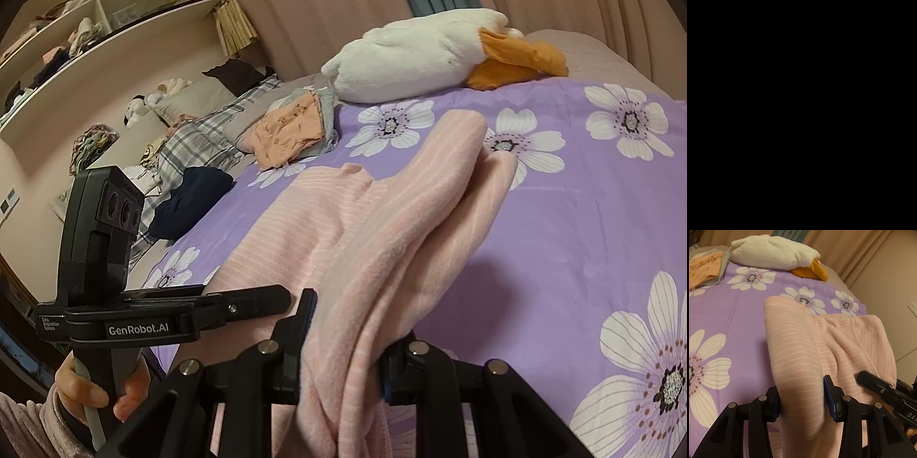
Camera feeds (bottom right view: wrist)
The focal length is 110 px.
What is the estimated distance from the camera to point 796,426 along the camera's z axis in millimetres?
72

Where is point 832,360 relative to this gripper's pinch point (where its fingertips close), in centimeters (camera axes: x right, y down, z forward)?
(3.6, -2.1, 0.9)

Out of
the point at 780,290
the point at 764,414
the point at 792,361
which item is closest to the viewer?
the point at 764,414

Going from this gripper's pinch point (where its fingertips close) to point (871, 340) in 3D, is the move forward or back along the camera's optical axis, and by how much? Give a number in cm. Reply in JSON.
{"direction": "forward", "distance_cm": 2.3}

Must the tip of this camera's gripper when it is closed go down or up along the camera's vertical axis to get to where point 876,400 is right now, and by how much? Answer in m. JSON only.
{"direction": "down", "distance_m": 0.031}

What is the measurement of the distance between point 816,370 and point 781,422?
6.1 centimetres

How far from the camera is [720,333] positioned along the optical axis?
22.9cm

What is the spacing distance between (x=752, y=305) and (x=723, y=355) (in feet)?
0.70

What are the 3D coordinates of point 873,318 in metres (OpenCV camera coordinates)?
(0.125, -0.047, 0.159)

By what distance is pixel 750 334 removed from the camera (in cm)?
27.1

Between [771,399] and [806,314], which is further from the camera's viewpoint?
[806,314]

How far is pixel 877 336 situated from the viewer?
14.9cm

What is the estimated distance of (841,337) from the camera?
159 millimetres

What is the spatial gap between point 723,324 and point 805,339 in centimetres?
27.4

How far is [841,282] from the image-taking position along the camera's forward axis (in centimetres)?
99.8

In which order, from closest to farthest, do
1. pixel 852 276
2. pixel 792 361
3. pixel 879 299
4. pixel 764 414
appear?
pixel 764 414 → pixel 792 361 → pixel 879 299 → pixel 852 276

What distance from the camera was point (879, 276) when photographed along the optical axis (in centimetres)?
91.0

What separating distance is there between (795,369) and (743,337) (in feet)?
0.75

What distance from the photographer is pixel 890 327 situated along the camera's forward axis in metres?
0.84

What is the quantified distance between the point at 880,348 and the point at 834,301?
570 millimetres

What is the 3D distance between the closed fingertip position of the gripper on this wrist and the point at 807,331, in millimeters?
58

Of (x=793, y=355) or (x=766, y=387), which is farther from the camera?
(x=766, y=387)

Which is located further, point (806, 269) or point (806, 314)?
point (806, 269)

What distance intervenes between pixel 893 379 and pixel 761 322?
34.3 cm

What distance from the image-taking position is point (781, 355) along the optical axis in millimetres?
97

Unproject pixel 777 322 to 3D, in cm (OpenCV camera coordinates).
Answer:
(-2.8, -2.4, 11.7)

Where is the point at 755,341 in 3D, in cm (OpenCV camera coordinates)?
(-12.2, -0.7, 26.4)
